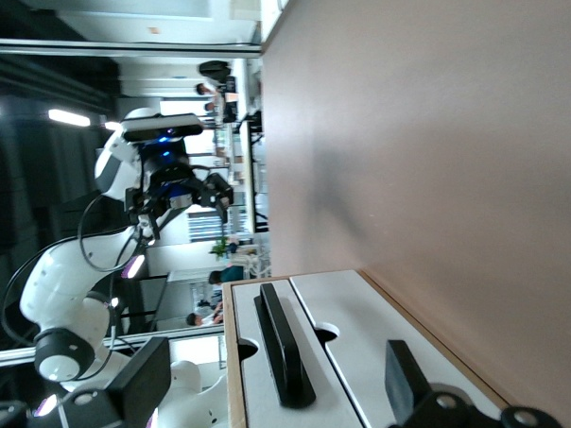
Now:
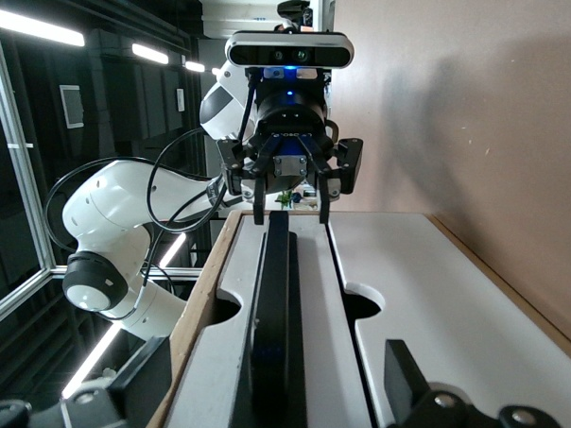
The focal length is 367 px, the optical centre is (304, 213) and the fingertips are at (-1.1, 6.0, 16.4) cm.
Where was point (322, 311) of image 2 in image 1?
[306, 342]
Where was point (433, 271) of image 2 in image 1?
[364, 309]
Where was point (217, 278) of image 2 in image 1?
[236, 331]
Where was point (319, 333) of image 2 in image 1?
[308, 354]
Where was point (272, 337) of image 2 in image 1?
[294, 351]
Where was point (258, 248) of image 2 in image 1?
[254, 308]
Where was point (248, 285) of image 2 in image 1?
[257, 333]
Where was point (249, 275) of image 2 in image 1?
[255, 326]
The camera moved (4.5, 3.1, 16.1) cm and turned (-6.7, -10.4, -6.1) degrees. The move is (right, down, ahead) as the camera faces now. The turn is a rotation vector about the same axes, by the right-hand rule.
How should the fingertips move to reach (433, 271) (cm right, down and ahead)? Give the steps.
Match in image 1: (364, 309)
Lens distortion: small, but the point shifts too little to triangulate reliably
Depth by eye ≈ 24.1 cm
Right of the camera = (x − centre x) × depth / focal length = (433 − 304) × 24.1 / 367 = 8.5 cm
Down from the camera = (y − centre y) × depth / focal length = (271 − 213) × 24.1 / 367 = 3.8 cm
From the fingertips = (right, down, depth) − fingertips = (8.5, 3.8, 24.1) − (-1.1, 6.0, 16.4) = (9.6, -2.2, 7.7) cm
If I closed now, would that point be between the fingertips? no
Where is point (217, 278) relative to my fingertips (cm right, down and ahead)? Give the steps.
Match in image 1: (236, 331)
Lens distortion: small
With the camera's turn undone = (236, 331) rotated by (6.7, 10.4, 6.1) degrees = (295, 279)
Disparity in x = 295 − 217 = 78 px
Pixels from centre = 295 − 304 = -9 px
Depth = (focal length × move right − pixels from centre × move ahead) / disparity = (367 × 4.5 − (-9) × 16.1) / 78 = (1651.5 − (-144.9)) / 78 = 1796.4 / 78 = 23.0 cm
Right of the camera = (x − centre x) × depth / focal length = (217 − 304) × 23.0 / 367 = -5.5 cm
Down from the camera = (y − centre y) × depth / focal length = (278 − 213) × 23.0 / 367 = 4.1 cm
From the fingertips = (right, down, depth) − fingertips = (-5.5, 4.1, 23.0) − (-1.1, 6.0, 16.4) = (-4.4, -1.9, 6.6) cm
If I closed now, would that point be between the fingertips? no
